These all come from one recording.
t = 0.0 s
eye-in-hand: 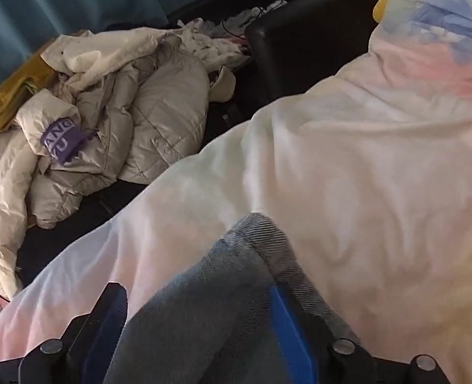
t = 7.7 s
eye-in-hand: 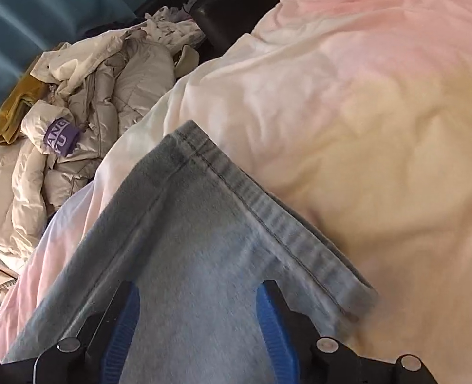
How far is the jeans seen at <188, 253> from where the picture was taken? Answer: 215 mm.
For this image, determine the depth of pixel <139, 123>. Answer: 363 mm.
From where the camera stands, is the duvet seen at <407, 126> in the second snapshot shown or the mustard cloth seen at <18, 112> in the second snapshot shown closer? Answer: The duvet.
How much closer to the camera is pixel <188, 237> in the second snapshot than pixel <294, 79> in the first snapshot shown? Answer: 379 mm.
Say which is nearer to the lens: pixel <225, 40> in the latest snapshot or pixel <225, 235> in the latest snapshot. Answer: Pixel <225, 235> in the latest snapshot.
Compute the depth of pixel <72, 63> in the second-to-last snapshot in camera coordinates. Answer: 580 mm.
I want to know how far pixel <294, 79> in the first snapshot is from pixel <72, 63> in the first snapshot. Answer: 507 mm.
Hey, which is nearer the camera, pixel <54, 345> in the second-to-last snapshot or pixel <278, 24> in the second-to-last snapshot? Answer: Pixel <54, 345> in the second-to-last snapshot.
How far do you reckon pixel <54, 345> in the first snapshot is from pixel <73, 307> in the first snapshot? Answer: 161 mm.
